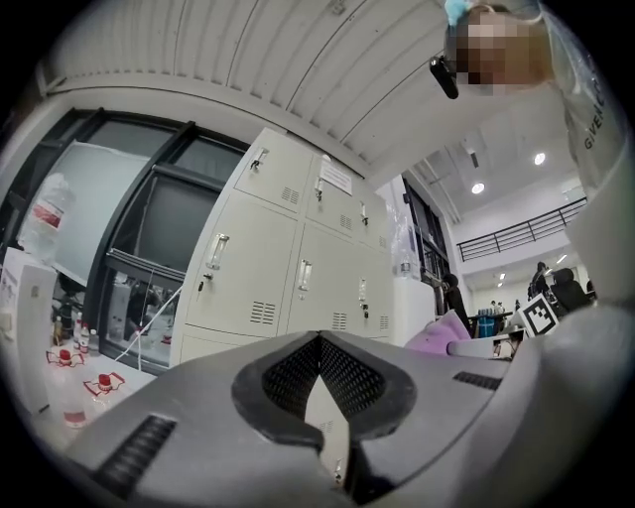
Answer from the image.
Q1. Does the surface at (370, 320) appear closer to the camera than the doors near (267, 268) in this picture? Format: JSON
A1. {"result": false}

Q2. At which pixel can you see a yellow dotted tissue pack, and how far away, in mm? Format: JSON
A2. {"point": null, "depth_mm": null}

